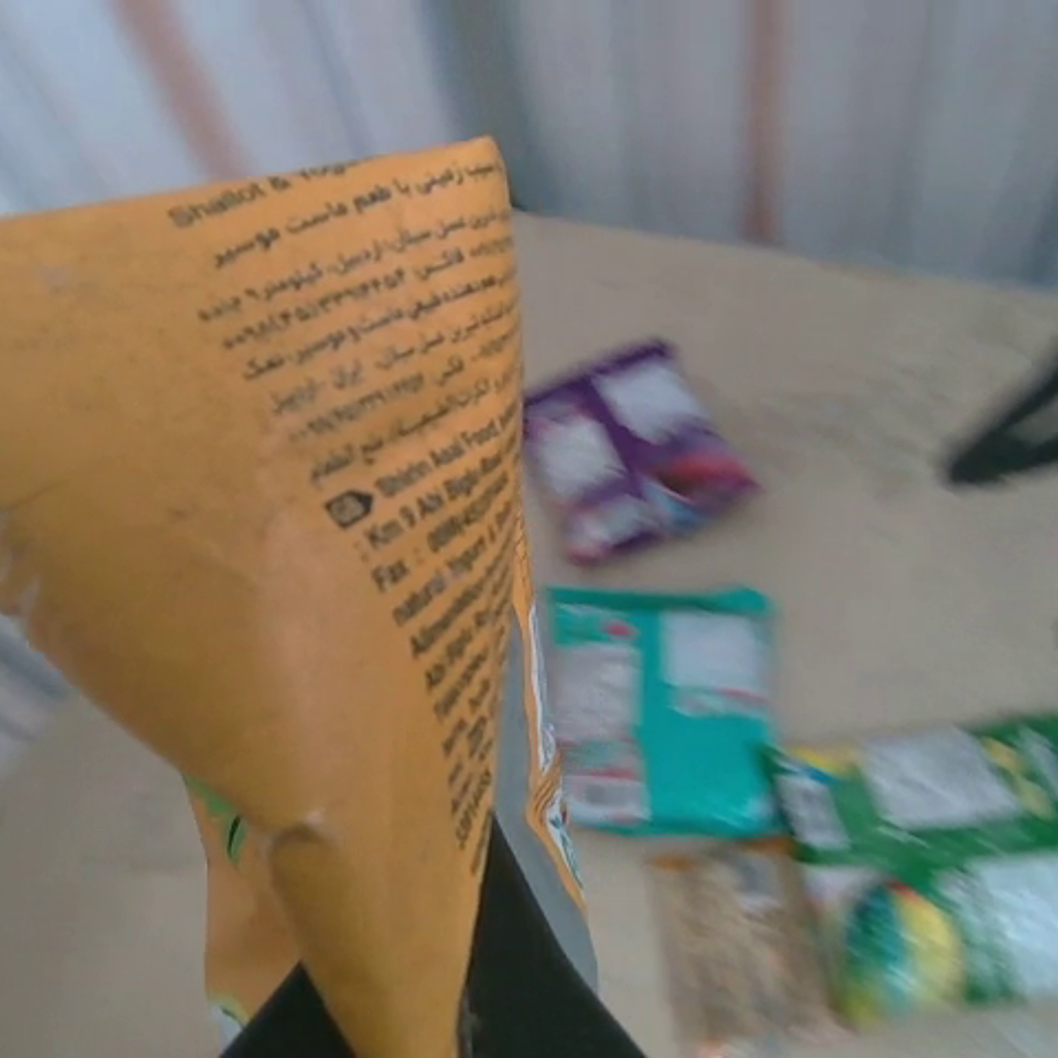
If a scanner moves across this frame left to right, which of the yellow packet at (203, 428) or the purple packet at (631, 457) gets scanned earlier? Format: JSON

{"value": "the yellow packet"}

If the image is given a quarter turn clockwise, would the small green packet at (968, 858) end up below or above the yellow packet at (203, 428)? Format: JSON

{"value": "below"}

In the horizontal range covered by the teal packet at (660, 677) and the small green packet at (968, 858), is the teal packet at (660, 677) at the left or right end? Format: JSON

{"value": "left"}

